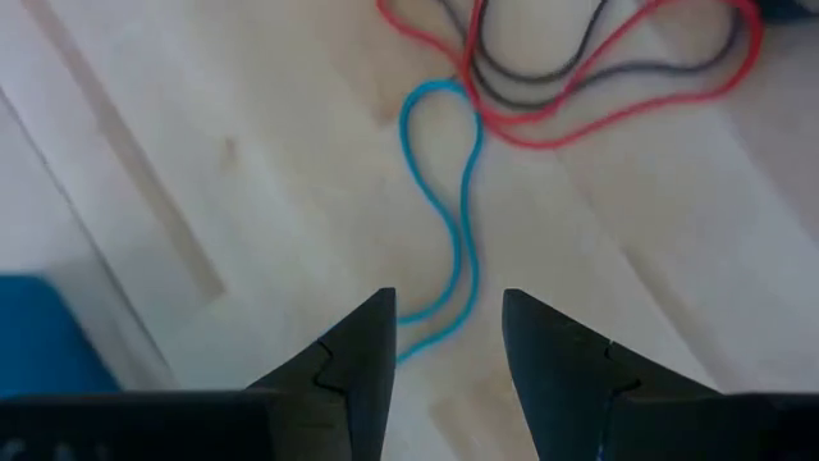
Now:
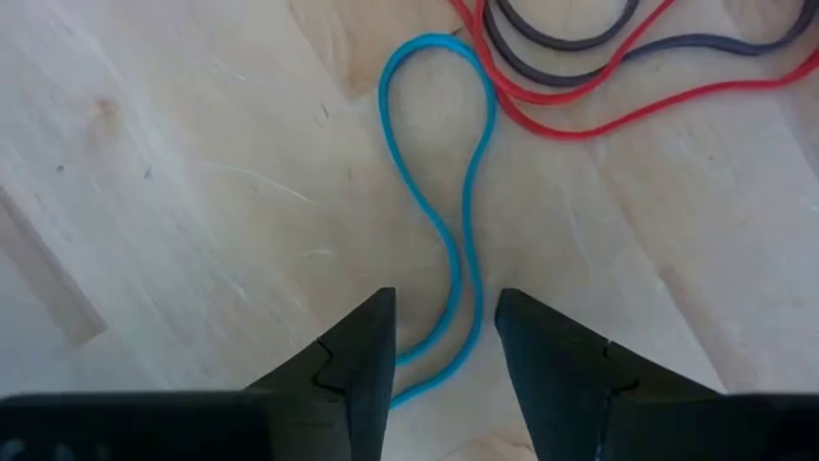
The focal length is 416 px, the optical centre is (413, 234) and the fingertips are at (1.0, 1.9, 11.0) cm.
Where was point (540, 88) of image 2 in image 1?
[516, 112]
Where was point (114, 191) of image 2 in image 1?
[236, 199]
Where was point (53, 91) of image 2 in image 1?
[198, 134]
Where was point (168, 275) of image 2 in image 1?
[268, 255]
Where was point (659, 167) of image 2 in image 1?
[615, 164]
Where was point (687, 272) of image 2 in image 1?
[644, 251]
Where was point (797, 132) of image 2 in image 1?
[735, 133]
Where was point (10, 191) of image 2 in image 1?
[180, 200]
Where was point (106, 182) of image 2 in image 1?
[231, 193]
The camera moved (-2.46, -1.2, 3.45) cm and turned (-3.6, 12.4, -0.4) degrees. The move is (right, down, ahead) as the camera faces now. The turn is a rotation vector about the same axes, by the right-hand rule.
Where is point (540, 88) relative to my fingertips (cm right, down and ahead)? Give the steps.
Same point in image 1: (516, 112)
Lens distortion: small
Without the rotation = (516, 112) rotated by (3.6, -12.4, 0.4) degrees = (426, 87)
Disparity in x = 426 - 540 = -114 px
Pixels from centre = 426 - 413 = 13 px
Depth = (focal length * move right - pixels from centre * move ahead) / disparity = (416 * (-2.46) - 13 * 3.45) / (-114) = (-1023.36 - 44.85) / (-114) = -1068.21 / (-114) = 9.4 cm
Right of the camera = (x - centre x) * depth / focal length = (540 - 413) * 9.4 / 416 = 2.9 cm
Down from the camera = (y - centre y) * depth / focal length = (88 - 234) * 9.4 / 416 = -3.3 cm
Offset = (right, down, depth) - fingertips = (2.9, -3.3, 9.4) - (1.0, 1.9, 11.0) = (1.9, -5.2, -1.6) cm
Between the fingers? no
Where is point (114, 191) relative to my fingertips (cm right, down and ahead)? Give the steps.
Same point in image 1: (236, 199)
Lens distortion: small
Without the rotation = (236, 199) rotated by (3.6, -12.4, 0.4) degrees = (115, 164)
Disparity in y = 164 - 191 = -27 px
Pixels from centre = 164 - 234 = -70 px
Depth = (focal length * move down - pixels from centre * move ahead) / disparity = (416 * (-1.2) - (-70) * 3.45) / (-27) = (-499.2 - (-241.5)) / (-27) = -257.7 / (-27) = 9.5 cm
Right of the camera = (x - centre x) * depth / focal length = (114 - 413) * 9.5 / 416 = -6.8 cm
Down from the camera = (y - centre y) * depth / focal length = (191 - 234) * 9.5 / 416 = -1.0 cm
Offset = (right, down, depth) - fingertips = (-6.8, -1.0, 9.5) - (1.0, 1.9, 11.0) = (-7.8, -2.9, -1.5) cm
Between the fingers? no
